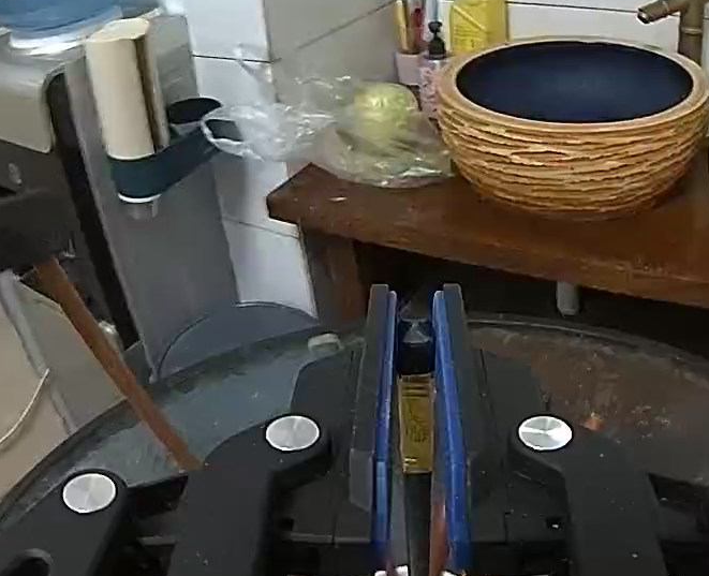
Q: Distance to the point at [141, 472] exceeds distance to the point at [11, 261] by how much (centimetres)?
A: 40.6 centimeters
Q: What's the distance to the point at [457, 61] from the camera position (centimetres)?
A: 93.0 centimeters
Q: Find the distance between the point at [461, 478] and the camera. (in centimetres)
A: 8.2 centimeters
Q: 160 centimeters: is the point at [623, 31] farther than that from the camera? True or false?
A: False
